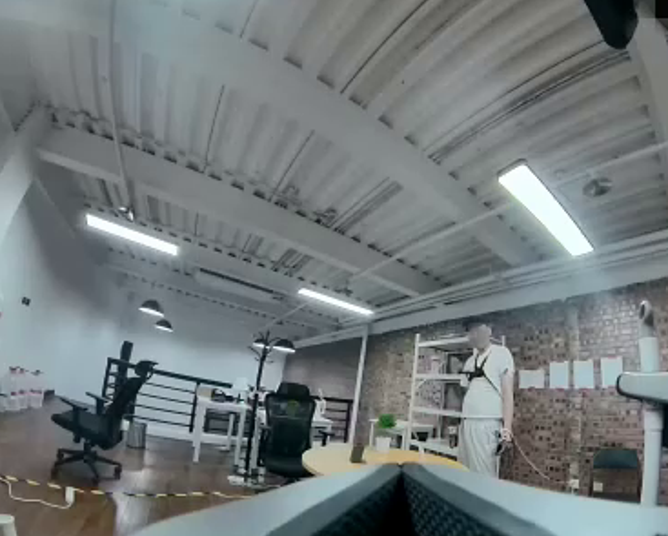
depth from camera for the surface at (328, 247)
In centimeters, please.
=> around 396.4 centimeters
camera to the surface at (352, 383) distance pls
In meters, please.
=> around 6.415 meters
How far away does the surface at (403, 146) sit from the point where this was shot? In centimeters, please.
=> around 237.0 centimeters
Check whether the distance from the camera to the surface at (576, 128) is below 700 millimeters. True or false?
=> false
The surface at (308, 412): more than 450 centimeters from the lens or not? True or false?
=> false
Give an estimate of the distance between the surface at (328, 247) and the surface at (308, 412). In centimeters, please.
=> around 220.4 centimeters
